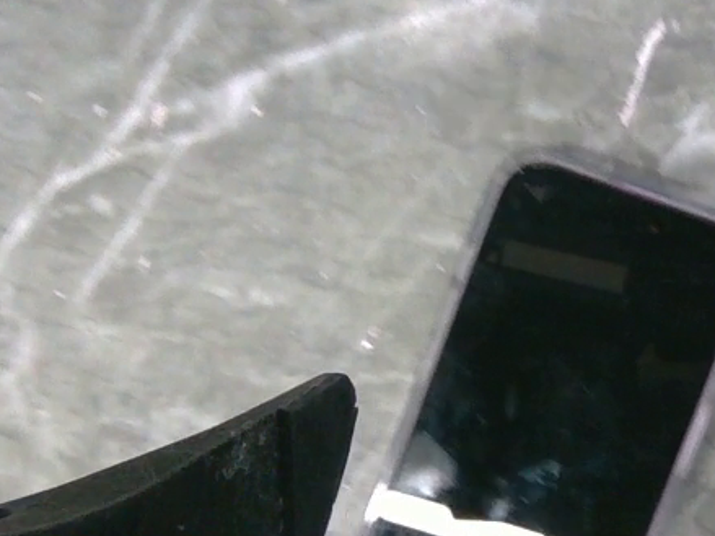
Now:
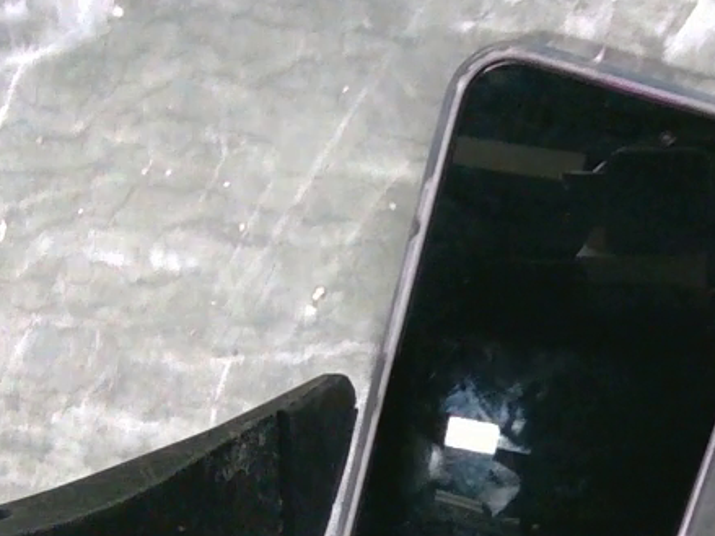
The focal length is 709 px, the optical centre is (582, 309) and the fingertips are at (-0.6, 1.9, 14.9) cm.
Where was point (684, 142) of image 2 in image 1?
[667, 234]
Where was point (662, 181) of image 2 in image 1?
[648, 262]
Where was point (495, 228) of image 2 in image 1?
[517, 288]
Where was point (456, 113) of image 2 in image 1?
[498, 200]
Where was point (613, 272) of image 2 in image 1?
[605, 326]
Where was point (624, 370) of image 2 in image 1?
[607, 406]
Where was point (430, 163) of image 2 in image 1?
[472, 236]
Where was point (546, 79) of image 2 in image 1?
[566, 179]
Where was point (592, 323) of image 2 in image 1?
[585, 366]
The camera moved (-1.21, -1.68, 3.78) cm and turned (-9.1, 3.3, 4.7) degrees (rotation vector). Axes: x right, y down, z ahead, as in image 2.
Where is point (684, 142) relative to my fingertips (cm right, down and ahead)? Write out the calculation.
Match in image 1: (667, 234)
Lens distortion: small
Without the rotation = (667, 234) rotated by (9.1, -3.3, -4.7) degrees = (616, 113)
Shift in x = 616 − 684 = -68 px
Pixels from centre = 616 − 582 = 34 px
Depth = (focal length × move right − pixels from centre × move ahead) / shift = (709 × (-1.21) − 34 × 3.78) / (-68) = (-857.89 − 128.52) / (-68) = -986.41 / (-68) = 14.5 cm
Right of the camera = (x − centre x) × depth / focal length = (684 − 582) × 14.5 / 709 = 2.1 cm
Down from the camera = (y − centre y) × depth / focal length = (142 − 309) × 14.5 / 709 = -3.4 cm
From the fingertips = (right, down, depth) − fingertips = (2.1, -3.4, 14.5) − (-0.6, 1.9, 14.9) = (2.7, -5.3, -0.4) cm
If I closed now, would that point be between the fingertips? no
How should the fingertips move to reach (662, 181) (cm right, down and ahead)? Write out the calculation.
Match in image 1: (648, 262)
Lens distortion: small
Without the rotation = (648, 262) rotated by (9.1, -3.3, -4.7) degrees = (599, 143)
Shift in x = 599 − 662 = -63 px
Pixels from centre = 599 − 582 = 17 px
Depth = (focal length × move right − pixels from centre × move ahead) / shift = (709 × (-1.21) − 17 × 3.78) / (-63) = (-857.89 − 64.26) / (-63) = -922.15 / (-63) = 14.6 cm
Right of the camera = (x − centre x) × depth / focal length = (662 − 582) × 14.6 / 709 = 1.6 cm
Down from the camera = (y − centre y) × depth / focal length = (181 − 309) × 14.6 / 709 = -2.6 cm
From the fingertips = (right, down, depth) − fingertips = (1.6, -2.6, 14.6) − (-0.6, 1.9, 14.9) = (2.2, -4.5, -0.3) cm
If I closed now, would that point be between the fingertips? no
